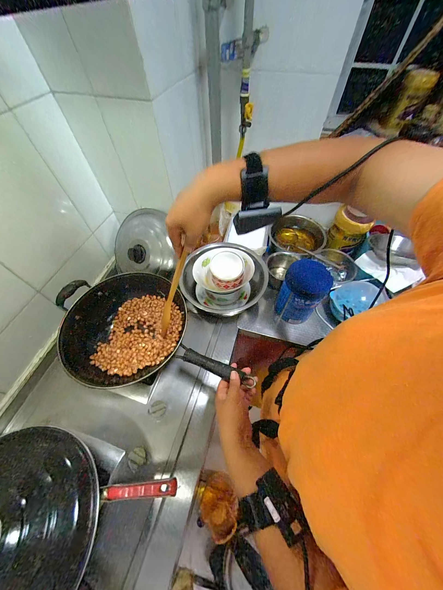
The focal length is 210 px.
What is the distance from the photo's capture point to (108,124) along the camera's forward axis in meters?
0.53

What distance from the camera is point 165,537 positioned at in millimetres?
841

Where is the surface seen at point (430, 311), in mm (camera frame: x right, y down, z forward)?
(196, 15, 199)

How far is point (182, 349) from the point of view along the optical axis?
50.6 cm

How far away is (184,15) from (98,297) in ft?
2.36

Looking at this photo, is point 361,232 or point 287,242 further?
point 287,242

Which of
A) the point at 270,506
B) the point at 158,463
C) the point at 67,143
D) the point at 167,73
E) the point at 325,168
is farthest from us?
the point at 167,73

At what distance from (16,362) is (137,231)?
20.09 inches

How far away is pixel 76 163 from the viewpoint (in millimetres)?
596

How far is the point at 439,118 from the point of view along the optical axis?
61.1 cm

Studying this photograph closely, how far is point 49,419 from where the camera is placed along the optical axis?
55.4 cm

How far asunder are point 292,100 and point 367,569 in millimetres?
965

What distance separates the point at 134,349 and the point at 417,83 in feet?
3.62

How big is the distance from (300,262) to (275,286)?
6.88 inches

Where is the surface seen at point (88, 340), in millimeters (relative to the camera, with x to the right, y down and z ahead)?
(-366, 125, 584)

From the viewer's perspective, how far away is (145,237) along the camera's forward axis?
2.420 feet

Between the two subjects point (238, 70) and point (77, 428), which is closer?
point (77, 428)

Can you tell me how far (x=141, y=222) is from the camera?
724mm

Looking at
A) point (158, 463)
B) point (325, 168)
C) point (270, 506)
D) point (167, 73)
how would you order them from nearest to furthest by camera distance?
1. point (270, 506)
2. point (325, 168)
3. point (158, 463)
4. point (167, 73)

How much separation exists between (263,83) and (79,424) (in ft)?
3.41

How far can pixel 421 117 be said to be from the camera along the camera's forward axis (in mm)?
600

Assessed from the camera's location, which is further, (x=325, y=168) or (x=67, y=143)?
(x=67, y=143)

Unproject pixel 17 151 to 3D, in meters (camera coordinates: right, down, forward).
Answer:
(-0.468, -0.331, 0.487)
